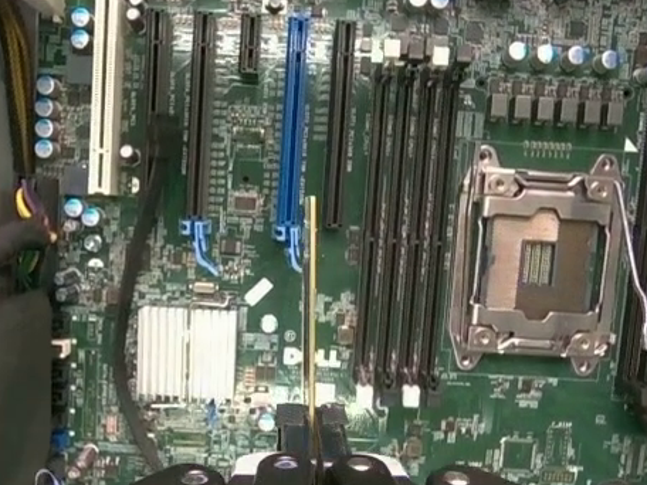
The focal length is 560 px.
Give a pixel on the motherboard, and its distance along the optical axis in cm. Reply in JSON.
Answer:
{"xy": [250, 160], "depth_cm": 25.0}

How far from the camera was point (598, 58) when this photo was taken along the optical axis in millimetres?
256

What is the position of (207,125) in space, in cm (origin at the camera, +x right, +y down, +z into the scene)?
(-5.1, -5.1, 24.2)

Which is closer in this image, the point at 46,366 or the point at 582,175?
the point at 46,366

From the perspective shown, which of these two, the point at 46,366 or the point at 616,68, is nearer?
the point at 46,366

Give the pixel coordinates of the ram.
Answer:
(312, 307)

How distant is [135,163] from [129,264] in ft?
0.147

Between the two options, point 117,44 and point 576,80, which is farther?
point 576,80

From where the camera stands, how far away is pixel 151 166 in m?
0.238

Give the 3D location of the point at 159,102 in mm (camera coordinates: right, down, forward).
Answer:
(-71, -60, 237)

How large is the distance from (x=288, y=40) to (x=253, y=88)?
2.6 centimetres

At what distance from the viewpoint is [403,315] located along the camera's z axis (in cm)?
25.8

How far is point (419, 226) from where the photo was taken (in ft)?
0.841

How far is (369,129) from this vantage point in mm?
253

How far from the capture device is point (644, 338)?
24.6cm

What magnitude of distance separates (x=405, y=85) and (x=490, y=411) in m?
0.156

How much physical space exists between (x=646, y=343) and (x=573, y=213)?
0.062 meters

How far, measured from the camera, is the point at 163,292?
0.822ft

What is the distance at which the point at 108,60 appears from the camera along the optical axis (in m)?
0.227
